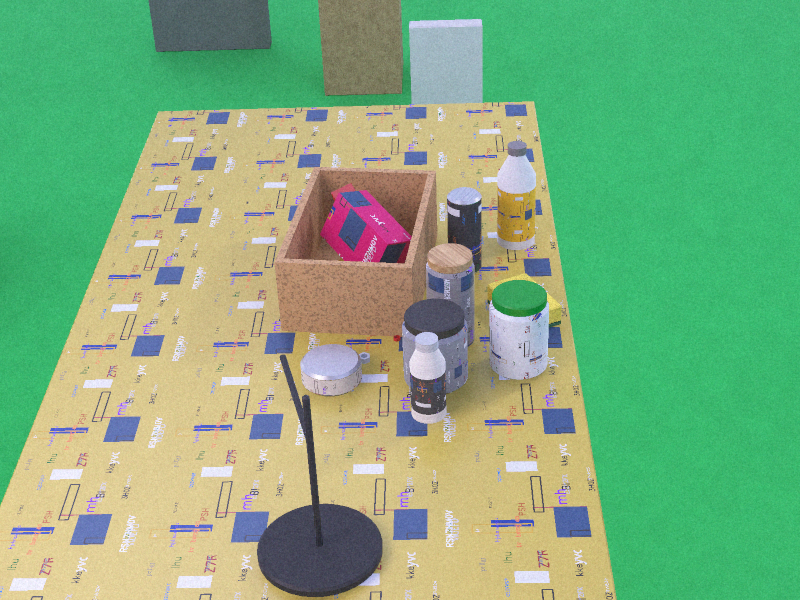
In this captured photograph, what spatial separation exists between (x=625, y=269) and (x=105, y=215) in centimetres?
162.6

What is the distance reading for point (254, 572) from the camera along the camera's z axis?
153.8cm

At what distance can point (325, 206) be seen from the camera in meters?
2.167

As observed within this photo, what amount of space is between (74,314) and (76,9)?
246.5 centimetres

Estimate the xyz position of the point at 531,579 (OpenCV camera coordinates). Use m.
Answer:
(0.152, 0.322, 1.513)

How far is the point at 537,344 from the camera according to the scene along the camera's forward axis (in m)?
1.803

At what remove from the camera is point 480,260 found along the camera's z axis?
2069 millimetres

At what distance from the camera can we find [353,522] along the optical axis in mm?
1583

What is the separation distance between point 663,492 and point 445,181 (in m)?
1.026

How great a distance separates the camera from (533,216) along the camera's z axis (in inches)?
83.23

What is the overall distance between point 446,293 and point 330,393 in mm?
214

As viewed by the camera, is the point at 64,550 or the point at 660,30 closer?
the point at 64,550

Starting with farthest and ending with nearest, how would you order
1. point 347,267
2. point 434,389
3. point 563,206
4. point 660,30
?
point 660,30 → point 563,206 → point 347,267 → point 434,389

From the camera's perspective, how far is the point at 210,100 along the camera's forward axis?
4836mm

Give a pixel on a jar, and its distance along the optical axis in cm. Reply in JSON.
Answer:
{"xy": [447, 332], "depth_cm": 175.6}

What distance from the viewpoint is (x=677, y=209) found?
13.219 ft

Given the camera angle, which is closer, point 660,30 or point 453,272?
point 453,272

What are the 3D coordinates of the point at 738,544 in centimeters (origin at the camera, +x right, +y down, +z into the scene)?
(72.4, 52.3, 280.5)
